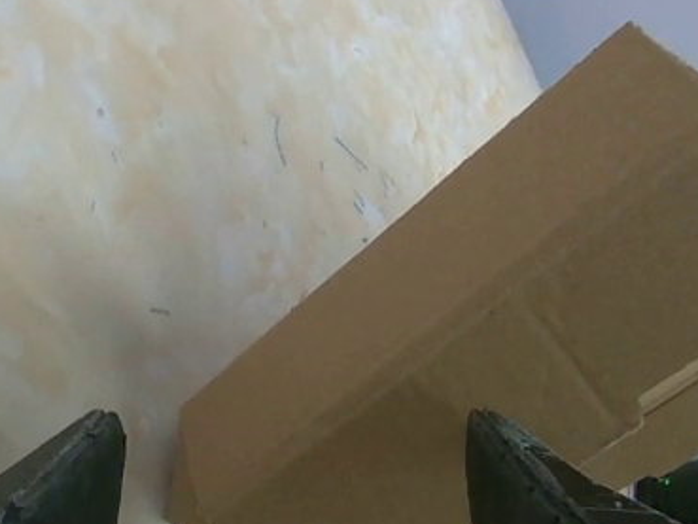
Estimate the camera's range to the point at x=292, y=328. ~182 mm
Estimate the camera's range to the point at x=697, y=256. ~148 mm
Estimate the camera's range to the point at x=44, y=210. ~191 mm
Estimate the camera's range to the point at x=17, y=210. ~184 mm
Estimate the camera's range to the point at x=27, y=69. ~201 mm
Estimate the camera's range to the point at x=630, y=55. ~164 mm
